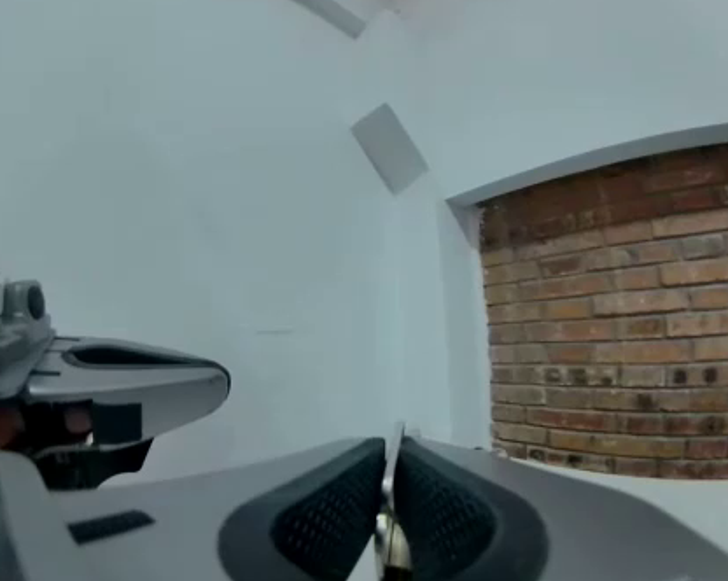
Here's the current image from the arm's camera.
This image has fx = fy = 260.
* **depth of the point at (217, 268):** 448 millimeters
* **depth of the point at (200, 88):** 447 millimeters
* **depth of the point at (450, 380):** 609 millimeters
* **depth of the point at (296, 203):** 575 millimeters
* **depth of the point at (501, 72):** 574 millimeters
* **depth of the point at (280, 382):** 489 millimeters
